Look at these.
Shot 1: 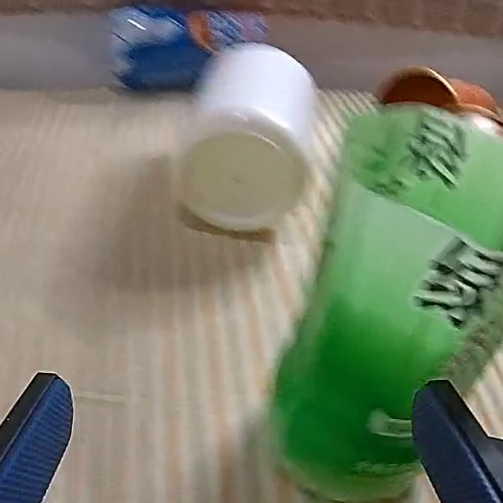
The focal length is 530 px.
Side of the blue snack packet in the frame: left.
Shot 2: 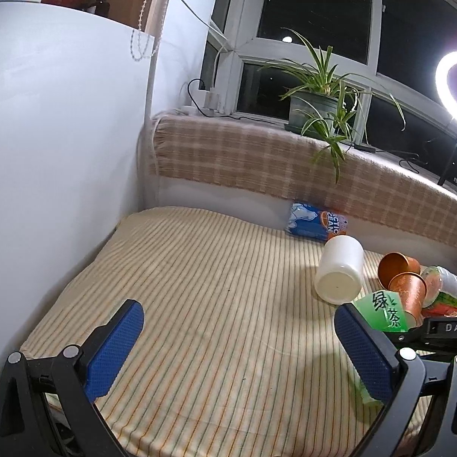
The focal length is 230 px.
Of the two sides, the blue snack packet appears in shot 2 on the right.
